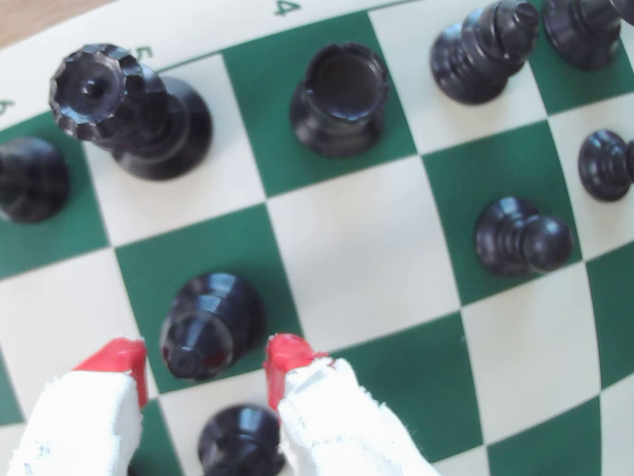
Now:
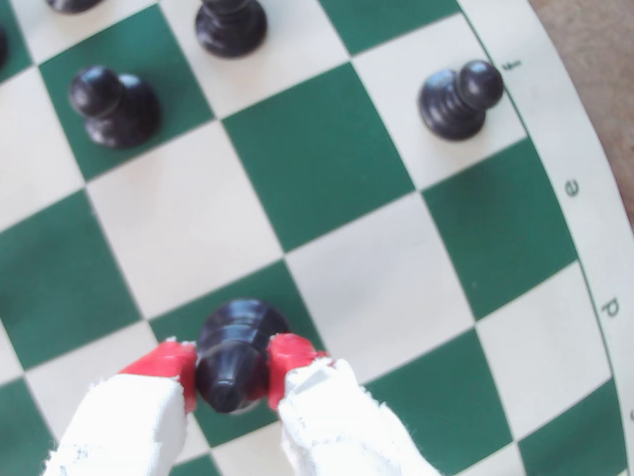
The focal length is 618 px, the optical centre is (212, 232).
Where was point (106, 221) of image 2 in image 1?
[475, 349]
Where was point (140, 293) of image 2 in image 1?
[488, 420]
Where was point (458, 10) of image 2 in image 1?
out of view
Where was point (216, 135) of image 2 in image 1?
[580, 276]
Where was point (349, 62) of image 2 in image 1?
out of view
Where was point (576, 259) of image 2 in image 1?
out of view
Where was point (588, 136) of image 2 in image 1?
out of view
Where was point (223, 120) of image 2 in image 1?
[587, 263]
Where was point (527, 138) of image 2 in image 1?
out of view
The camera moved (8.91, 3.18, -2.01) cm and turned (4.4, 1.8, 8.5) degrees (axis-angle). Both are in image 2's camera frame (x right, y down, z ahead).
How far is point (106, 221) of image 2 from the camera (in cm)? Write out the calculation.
Match in image 1: (475, 349)
Lens distortion: too large to triangulate
Depth ≈ 15.2 cm
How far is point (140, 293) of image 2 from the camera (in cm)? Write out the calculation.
Match in image 1: (488, 420)
Lens distortion: too large to triangulate
Depth ≈ 15.1 cm
